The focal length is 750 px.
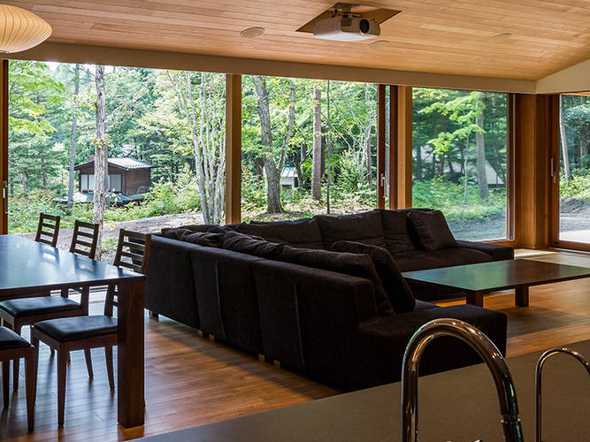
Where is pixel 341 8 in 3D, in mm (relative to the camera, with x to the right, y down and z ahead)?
(382, -1773, 6316)

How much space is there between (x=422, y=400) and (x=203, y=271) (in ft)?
11.4

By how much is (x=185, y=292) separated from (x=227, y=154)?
264 centimetres

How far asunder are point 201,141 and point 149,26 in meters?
3.03

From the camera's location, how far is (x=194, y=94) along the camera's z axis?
9.12 metres

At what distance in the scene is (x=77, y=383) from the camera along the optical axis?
3.92 meters

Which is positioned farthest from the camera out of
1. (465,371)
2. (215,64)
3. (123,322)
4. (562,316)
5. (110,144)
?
(110,144)

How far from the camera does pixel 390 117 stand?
29.9 ft

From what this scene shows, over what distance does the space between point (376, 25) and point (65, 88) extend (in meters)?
3.52

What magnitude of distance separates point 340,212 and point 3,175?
4.15 m

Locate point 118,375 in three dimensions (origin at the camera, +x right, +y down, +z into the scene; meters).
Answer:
(-0.80, 0.70, 3.35)

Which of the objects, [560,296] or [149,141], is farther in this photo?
[149,141]

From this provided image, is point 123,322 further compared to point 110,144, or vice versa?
point 110,144

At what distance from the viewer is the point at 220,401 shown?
12.1 feet

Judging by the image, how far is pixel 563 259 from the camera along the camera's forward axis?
30.3 feet

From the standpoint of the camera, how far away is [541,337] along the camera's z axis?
17.1 ft

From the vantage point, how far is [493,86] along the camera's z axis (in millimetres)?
9629

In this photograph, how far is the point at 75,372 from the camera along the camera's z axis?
4.12 meters

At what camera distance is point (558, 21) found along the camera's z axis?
311 inches

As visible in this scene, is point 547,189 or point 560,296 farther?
point 547,189

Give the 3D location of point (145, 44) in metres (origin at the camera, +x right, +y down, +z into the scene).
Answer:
(-1.32, -1.56, 6.54)

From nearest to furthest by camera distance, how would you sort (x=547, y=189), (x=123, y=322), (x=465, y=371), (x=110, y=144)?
1. (x=465, y=371)
2. (x=123, y=322)
3. (x=110, y=144)
4. (x=547, y=189)

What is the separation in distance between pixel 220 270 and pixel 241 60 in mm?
3316
